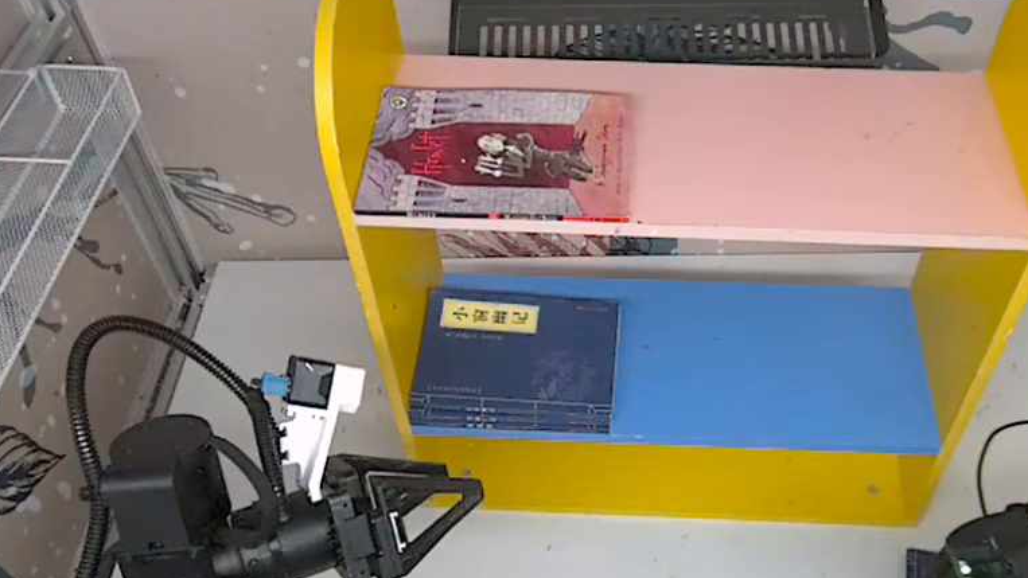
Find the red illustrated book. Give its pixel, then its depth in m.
(436, 151), 0.733 m
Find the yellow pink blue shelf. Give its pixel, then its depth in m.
(814, 266), 1.214 m
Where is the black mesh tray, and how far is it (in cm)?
(575, 12), 96.8 cm
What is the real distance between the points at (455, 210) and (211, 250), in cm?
67.7
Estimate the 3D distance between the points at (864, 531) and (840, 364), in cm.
17.6
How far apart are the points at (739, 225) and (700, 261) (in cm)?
55.8
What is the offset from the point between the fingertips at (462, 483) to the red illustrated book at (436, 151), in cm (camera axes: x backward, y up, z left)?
-3.7, 24.4, 2.5
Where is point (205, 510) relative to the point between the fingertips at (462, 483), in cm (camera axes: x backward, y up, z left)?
11.4, 0.0, 13.6
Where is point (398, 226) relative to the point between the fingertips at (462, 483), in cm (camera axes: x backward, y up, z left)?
-1.1, 18.4, 4.7
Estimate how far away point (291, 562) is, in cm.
62.0
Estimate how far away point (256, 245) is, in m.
1.242
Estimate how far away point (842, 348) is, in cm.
95.8
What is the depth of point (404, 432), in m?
0.906
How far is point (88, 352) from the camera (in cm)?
56.0
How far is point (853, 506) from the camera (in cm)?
99.1
